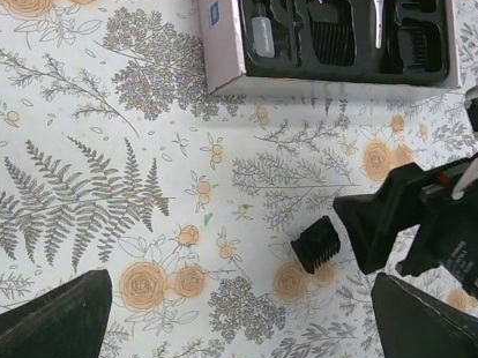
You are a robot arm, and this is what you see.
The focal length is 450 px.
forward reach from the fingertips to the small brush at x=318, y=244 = 0.191 meters.
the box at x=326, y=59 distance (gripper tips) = 0.311 meters.
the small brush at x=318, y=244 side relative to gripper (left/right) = Right.
